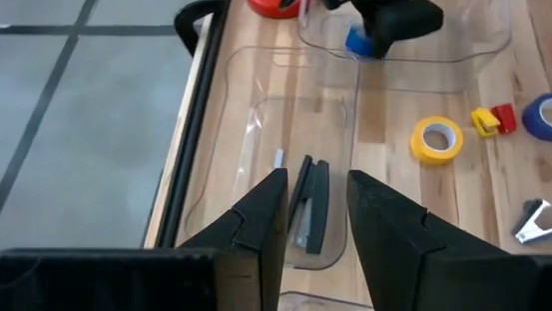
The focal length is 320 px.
**Question:** After a 60cm push forward along its pointing axis, is the end effector still shy of the stapler at (310, 206)? True or false?
**Answer:** false

**Question:** up or down in the picture so the gripper points at the stapler at (310, 206)
**Answer:** down

